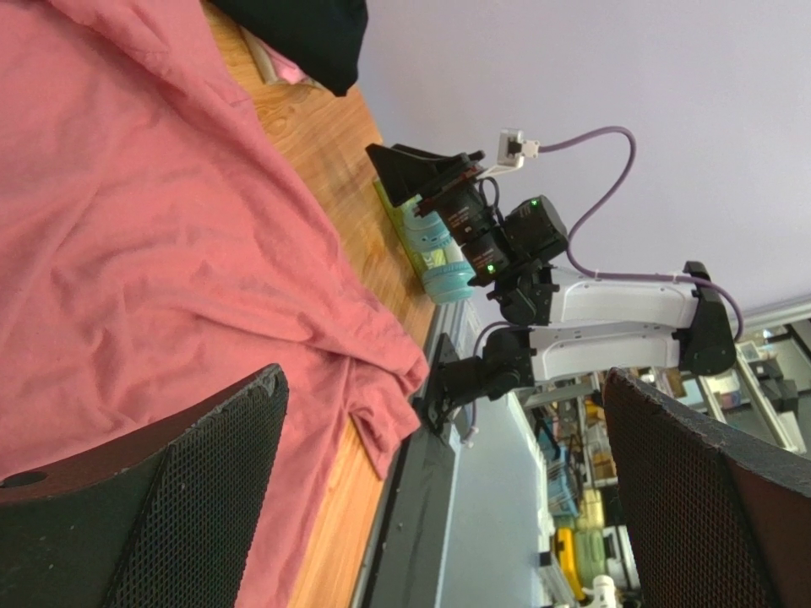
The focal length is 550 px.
Input: Is the cloth seen at (123,268) positioned to the left or right of the gripper in this frame?
Output: Left
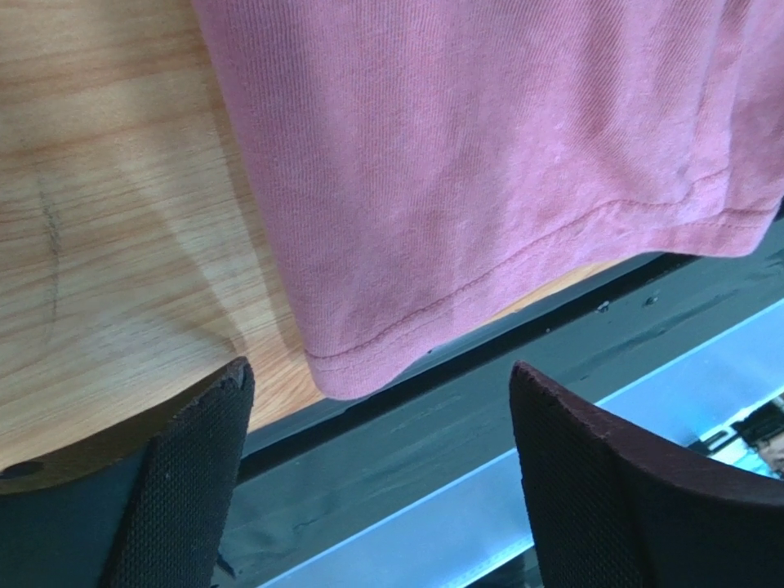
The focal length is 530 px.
Input: Is the cloth seen at (492,144) positioned to the left or right of the gripper in this frame?
Output: Right
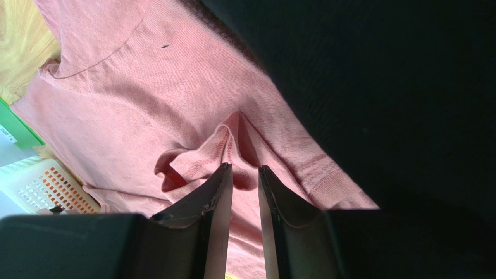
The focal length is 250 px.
Input: Is the cloth seen at (154,104) positioned to the left or right of the gripper in this frame?
Output: Left
